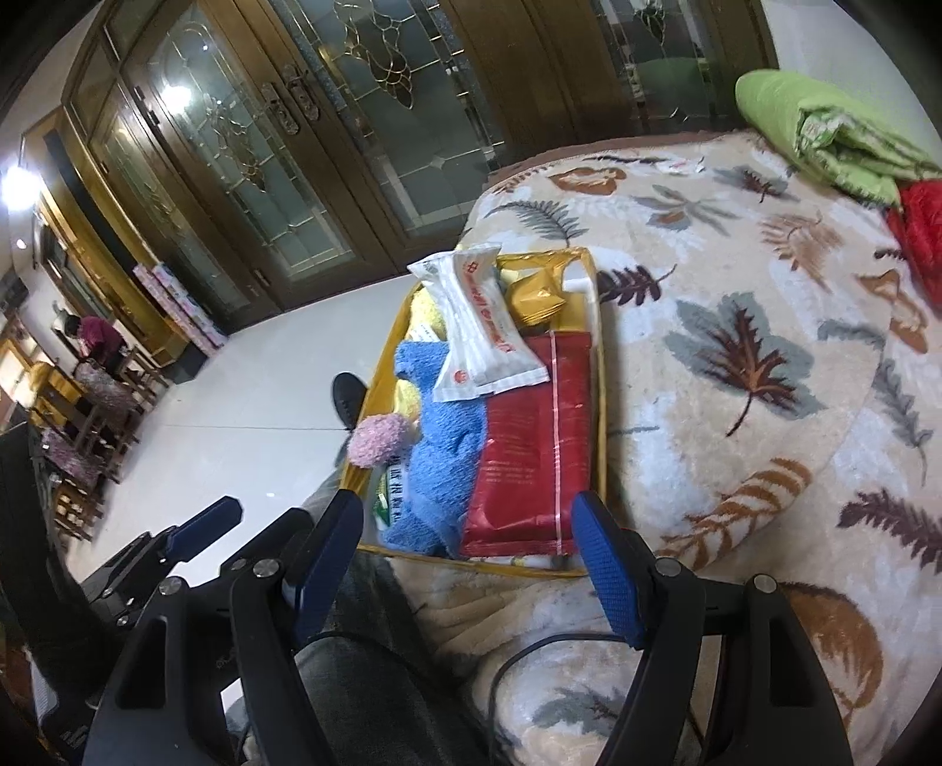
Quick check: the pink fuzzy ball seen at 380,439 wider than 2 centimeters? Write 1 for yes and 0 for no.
1
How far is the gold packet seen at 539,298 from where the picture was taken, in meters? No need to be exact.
about 0.26 meters
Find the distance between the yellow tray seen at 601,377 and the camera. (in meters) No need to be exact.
about 0.23 meters
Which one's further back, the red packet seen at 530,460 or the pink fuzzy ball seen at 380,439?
the pink fuzzy ball
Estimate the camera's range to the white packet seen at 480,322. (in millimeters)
about 226 millimeters
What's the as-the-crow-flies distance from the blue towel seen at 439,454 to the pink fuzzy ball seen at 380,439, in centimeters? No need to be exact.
about 5 centimeters
